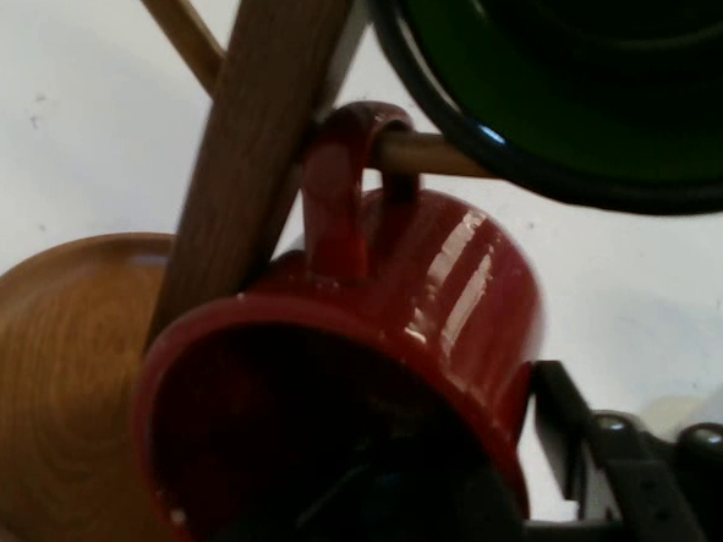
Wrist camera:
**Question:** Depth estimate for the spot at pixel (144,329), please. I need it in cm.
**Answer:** about 28.4 centimetres

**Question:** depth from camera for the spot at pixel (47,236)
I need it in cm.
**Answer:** about 31.5 centimetres

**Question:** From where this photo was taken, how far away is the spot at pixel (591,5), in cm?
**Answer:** about 16.0 centimetres

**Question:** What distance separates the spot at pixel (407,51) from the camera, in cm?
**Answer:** about 11.3 centimetres

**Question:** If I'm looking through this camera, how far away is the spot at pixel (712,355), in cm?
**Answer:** about 42.1 centimetres

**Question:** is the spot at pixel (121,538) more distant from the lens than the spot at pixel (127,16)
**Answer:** no

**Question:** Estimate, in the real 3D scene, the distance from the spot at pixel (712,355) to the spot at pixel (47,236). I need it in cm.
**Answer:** about 35.3 centimetres

